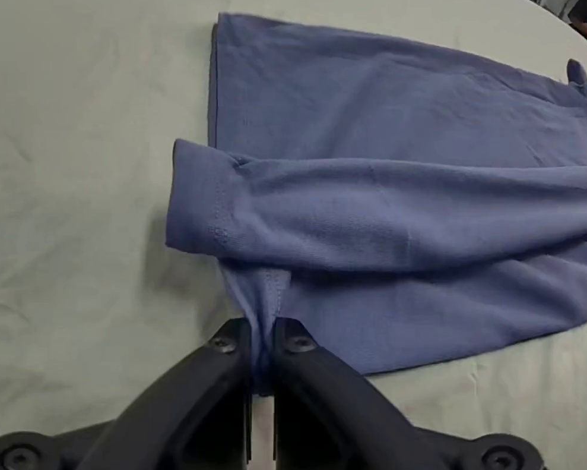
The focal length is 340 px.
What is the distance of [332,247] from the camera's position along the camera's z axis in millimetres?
159

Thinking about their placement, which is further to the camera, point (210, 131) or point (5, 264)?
point (210, 131)

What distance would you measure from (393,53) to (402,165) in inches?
5.51

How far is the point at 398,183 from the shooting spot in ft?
0.592

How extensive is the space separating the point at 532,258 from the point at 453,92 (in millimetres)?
152

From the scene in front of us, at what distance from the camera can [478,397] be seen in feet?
0.477

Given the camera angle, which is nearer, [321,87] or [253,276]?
[253,276]

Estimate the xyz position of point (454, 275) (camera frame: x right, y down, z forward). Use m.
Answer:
(0.092, 0.025, 0.179)

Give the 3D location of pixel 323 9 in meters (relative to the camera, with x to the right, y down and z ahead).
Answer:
(0.035, -0.221, 0.283)

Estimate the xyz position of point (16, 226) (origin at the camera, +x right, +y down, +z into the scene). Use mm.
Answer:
(-130, 2, 124)

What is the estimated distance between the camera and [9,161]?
0.136m

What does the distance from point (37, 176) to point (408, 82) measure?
268 millimetres

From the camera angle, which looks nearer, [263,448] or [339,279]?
[263,448]

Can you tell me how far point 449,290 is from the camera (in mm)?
174

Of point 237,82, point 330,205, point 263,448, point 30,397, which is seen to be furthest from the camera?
point 237,82

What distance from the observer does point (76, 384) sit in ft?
0.352

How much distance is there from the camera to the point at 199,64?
20.1cm

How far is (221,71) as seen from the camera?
199mm

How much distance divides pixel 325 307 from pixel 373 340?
2.8 centimetres

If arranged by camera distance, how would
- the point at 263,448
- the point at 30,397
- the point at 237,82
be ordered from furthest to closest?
the point at 237,82 → the point at 263,448 → the point at 30,397

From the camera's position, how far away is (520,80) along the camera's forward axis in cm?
29.6

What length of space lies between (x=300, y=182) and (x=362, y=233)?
1.56 inches
